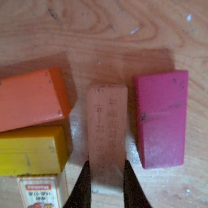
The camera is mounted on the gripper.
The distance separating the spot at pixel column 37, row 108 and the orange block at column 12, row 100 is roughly 15 mm.
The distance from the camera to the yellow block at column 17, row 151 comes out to 81 mm.
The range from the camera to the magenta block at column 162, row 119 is 71 mm.
